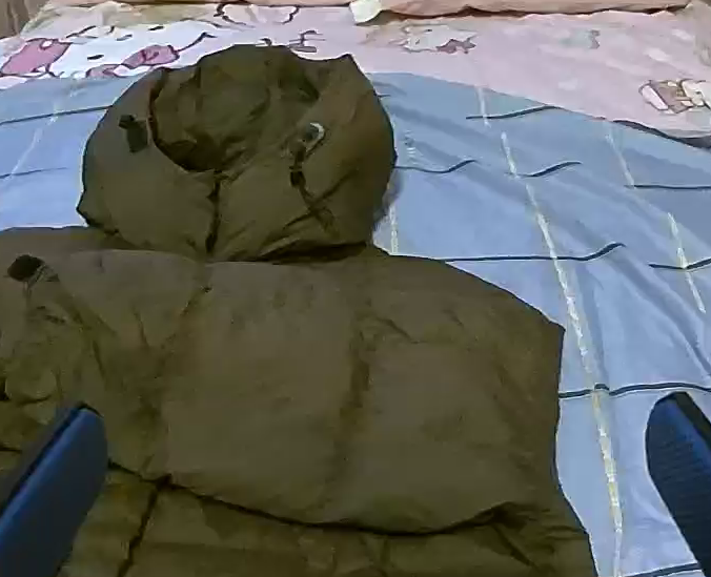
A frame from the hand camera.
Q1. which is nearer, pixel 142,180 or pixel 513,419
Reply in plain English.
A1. Between pixel 142,180 and pixel 513,419, the one closer to the camera is pixel 513,419.

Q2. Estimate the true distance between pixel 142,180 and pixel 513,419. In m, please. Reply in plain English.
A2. The real-world distance between pixel 142,180 and pixel 513,419 is approximately 0.389 meters.

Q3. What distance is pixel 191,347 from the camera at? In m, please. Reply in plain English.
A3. Pixel 191,347 is at a depth of 0.397 meters.

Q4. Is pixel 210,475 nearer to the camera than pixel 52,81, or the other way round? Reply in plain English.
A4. Of the two, pixel 52,81 and pixel 210,475, the one nearest the camera is pixel 210,475.

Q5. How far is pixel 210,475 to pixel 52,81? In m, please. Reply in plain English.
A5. As the crow flies, pixel 210,475 to pixel 52,81 is 0.782 meters.

